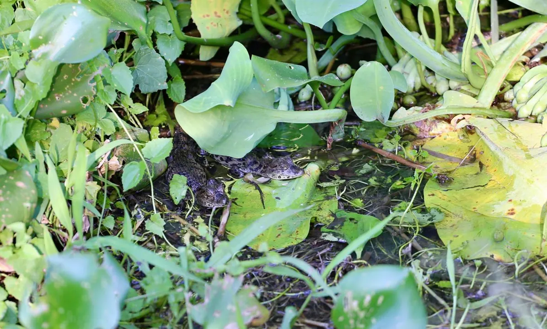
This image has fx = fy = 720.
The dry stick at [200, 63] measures 0.6 cm across.
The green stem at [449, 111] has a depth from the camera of 67.9 cm.
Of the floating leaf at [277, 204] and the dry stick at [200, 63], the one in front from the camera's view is the floating leaf.
